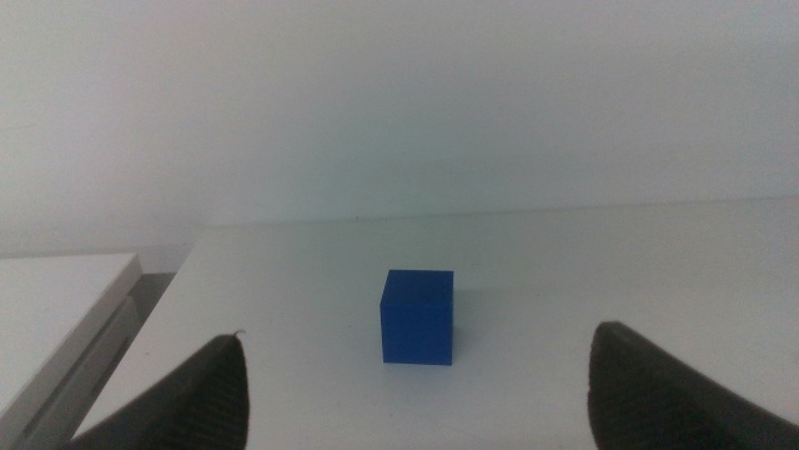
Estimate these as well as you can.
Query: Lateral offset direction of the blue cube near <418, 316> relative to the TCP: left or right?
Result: Right.
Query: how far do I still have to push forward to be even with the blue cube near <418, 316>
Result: 246 millimetres.
